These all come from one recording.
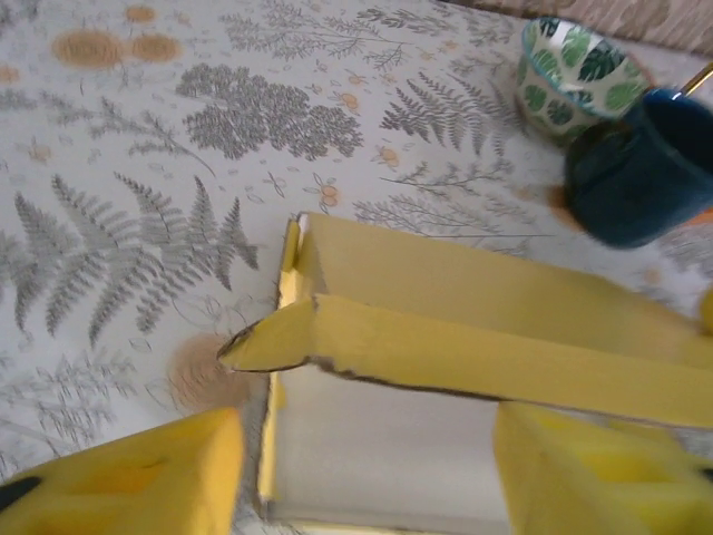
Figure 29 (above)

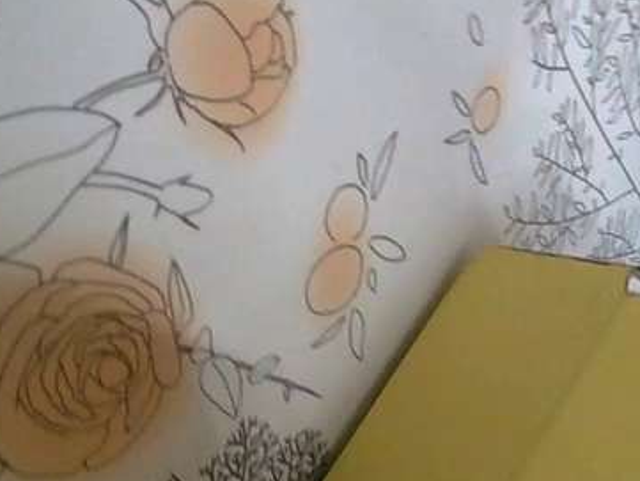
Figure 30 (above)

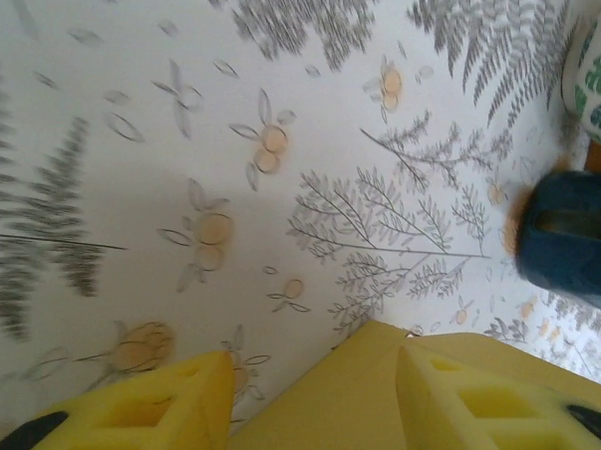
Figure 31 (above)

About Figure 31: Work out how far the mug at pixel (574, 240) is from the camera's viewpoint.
221 mm.

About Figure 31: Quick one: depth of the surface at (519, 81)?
216 mm.

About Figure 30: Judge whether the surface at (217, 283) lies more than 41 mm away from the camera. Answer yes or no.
Yes.

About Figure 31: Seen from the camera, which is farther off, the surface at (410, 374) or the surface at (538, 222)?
The surface at (538, 222).

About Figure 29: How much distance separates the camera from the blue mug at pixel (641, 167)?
279 mm.

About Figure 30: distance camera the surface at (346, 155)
100 mm.

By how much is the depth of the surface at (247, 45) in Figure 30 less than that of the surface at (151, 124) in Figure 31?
31 mm.

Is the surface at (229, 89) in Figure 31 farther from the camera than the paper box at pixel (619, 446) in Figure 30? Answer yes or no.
Yes.

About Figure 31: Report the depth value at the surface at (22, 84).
94 mm.

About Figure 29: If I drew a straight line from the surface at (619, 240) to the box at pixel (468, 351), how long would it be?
276 mm.

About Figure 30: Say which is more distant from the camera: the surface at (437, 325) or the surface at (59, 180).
The surface at (437, 325).

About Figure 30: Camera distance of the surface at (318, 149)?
95 mm.

